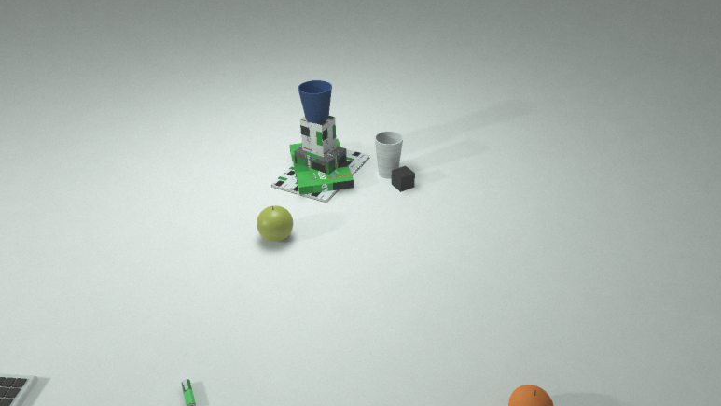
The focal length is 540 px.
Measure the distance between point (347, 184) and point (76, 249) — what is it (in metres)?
0.630

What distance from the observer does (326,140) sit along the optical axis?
1.340 meters

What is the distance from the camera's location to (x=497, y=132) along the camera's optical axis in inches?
62.77

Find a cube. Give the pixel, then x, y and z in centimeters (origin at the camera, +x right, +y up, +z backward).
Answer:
(403, 178), at (10.5, 6.1, -132.4)

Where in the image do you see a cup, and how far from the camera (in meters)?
(388, 152), 1.340 meters

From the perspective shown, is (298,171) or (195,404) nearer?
(195,404)

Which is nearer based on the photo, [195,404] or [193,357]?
[195,404]

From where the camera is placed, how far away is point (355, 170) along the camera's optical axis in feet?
4.659

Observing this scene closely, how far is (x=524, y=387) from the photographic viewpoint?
31.92 inches

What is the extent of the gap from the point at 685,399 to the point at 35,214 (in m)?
1.398

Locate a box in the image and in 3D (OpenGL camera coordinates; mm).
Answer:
(318, 136), at (-105, 164, -1325)

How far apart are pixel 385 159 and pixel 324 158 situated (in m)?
0.155

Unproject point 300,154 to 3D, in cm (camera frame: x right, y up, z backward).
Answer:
(-15.4, 12.5, -137.4)

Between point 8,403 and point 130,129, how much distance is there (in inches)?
38.63

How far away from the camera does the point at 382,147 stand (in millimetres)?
1336

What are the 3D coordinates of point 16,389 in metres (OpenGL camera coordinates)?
(-0.557, -0.301, -0.867)

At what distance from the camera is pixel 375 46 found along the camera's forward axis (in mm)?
2226

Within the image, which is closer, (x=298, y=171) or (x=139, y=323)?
(x=139, y=323)

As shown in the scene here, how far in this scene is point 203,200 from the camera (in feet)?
4.358

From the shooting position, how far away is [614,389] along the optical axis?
2.856ft
